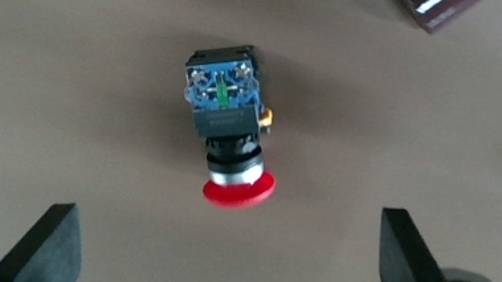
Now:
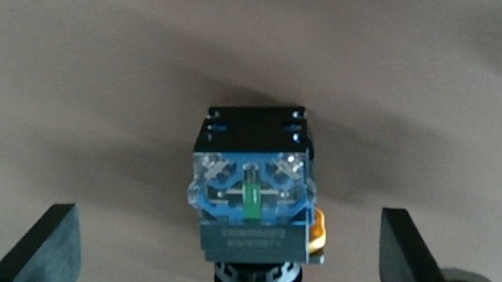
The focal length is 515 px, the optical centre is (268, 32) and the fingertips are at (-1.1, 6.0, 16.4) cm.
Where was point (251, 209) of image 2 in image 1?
[222, 99]
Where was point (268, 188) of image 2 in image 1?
[231, 85]
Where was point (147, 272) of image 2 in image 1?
[165, 169]
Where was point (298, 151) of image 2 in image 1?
[245, 59]
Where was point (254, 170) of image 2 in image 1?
[221, 74]
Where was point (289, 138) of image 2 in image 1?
[241, 56]
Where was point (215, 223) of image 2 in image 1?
[201, 110]
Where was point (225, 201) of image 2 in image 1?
[207, 96]
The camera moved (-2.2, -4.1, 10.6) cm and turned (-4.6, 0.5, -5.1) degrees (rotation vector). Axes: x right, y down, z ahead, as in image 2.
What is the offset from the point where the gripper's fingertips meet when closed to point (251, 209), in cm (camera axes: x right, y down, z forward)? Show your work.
Same point in image 1: (222, 99)
Lens distortion: small
Corrected for the turn = (222, 99) rotated by (4.6, -0.5, 5.1) degrees = (214, 53)
Disparity in y = 53 - 209 = -156 px
Pixels from centre = 53 - 32 = 21 px
Depth = (focal length * move down - pixels from centre * move ahead) / disparity = (515 * (-4.1) - 21 * 10.6) / (-156) = (-2111.5 - 222.6) / (-156) = -2334.1 / (-156) = 15.0 cm
Right of the camera = (x - centre x) * depth / focal length = (251 - 268) * 15.0 / 515 = -0.5 cm
Down from the camera = (y - centre y) * depth / focal length = (209 - 32) * 15.0 / 515 = 5.2 cm
Offset = (right, down, depth) - fingertips = (-0.5, 5.2, 15.0) - (-1.1, 6.0, 16.4) = (0.6, -0.8, -1.4) cm
Would closing now pinch that exact spot? yes
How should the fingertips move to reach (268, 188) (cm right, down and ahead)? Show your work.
Same point in image 1: (231, 85)
Lens distortion: small
Corrected for the turn = (231, 85) rotated by (4.6, -0.5, 5.1) degrees = (224, 40)
Disparity in y = 40 - 188 = -148 px
Pixels from centre = 40 - 32 = 8 px
Depth = (focal length * move down - pixels from centre * move ahead) / disparity = (515 * (-4.1) - 8 * 10.6) / (-148) = (-2111.5 - 84.8) / (-148) = -2196.3 / (-148) = 14.8 cm
Right of the camera = (x - centre x) * depth / focal length = (268 - 268) * 14.8 / 515 = 0.0 cm
Down from the camera = (y - centre y) * depth / focal length = (188 - 32) * 14.8 / 515 = 4.5 cm
Offset = (right, down, depth) - fingertips = (0.0, 4.5, 14.8) - (-1.1, 6.0, 16.4) = (1.1, -1.5, -1.6) cm
Would closing now pinch that exact spot? maybe
